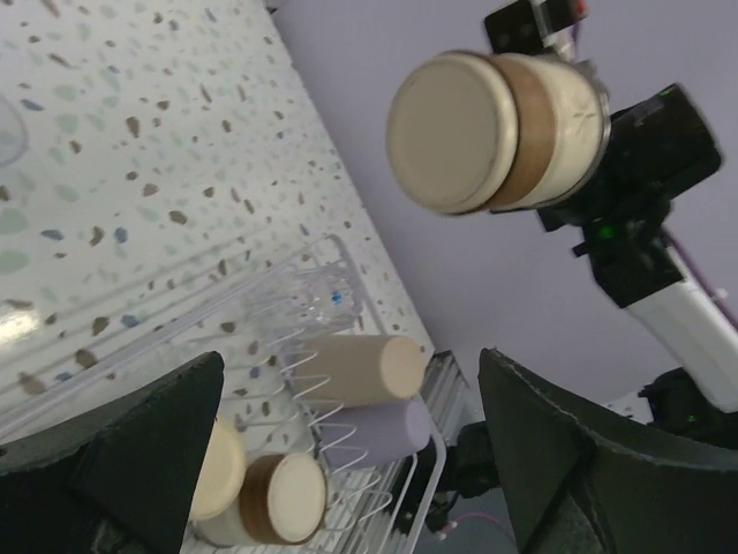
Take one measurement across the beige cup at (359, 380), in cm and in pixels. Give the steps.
Actual size ≈ 6.9 cm
Edges: (359, 336), (359, 405)
Size in the image = 405 − 336 = 69 px
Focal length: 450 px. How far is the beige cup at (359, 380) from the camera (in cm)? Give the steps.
Depth = focal length × actual size ÷ size in the image = 450 × 6.9 ÷ 69 = 45.0 cm
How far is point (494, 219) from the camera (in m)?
0.808
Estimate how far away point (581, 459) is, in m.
0.077
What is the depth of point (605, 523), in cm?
7.0
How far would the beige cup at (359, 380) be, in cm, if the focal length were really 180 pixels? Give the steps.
Depth = focal length × actual size ÷ size in the image = 180 × 6.9 ÷ 69 = 18.0 cm
